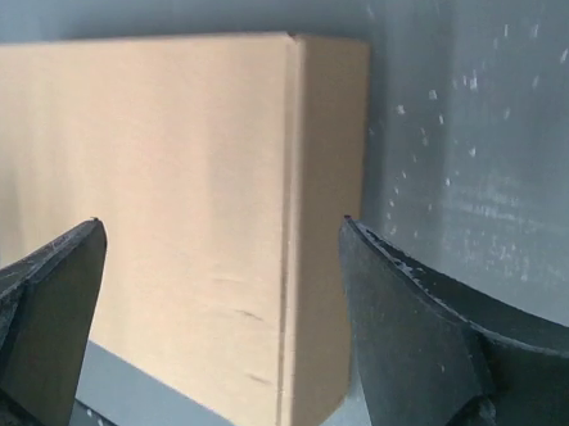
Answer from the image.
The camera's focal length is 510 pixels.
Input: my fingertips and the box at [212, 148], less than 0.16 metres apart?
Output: Yes.
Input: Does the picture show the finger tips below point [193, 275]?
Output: No.
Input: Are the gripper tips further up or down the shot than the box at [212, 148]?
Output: Down.
